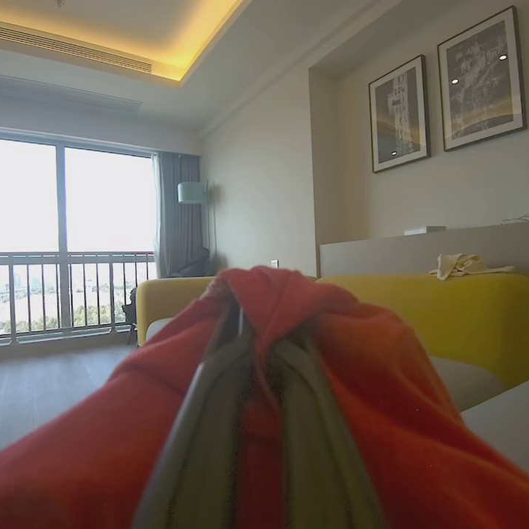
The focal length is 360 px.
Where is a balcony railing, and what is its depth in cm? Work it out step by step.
Pixel: (9, 296)
Edge pixels: (42, 252), (43, 334)
Size in the image = √((43 - 42)² + (334 - 252)²) = 82 px
Physical size ≈ 74.8 cm
Depth = focal length · physical size / size in the image = 360 · 74.8 / 82 = 328.4 cm
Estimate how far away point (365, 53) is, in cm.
234.9
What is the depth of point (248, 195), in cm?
320.8
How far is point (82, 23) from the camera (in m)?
2.543
